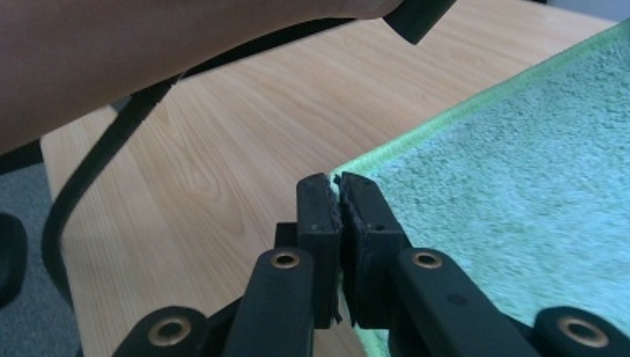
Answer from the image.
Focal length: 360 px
> Is the spot at [220, 279] further back in the scene than the spot at [411, 85]?
No
> How far into the scene is the spot at [305, 52], counting from the camera? Reply in plain English.
40.9 cm.
> Nearer to camera: the spot at [64, 62], or the spot at [78, 250]? Reply in plain English.
It looks like the spot at [64, 62] is nearer.
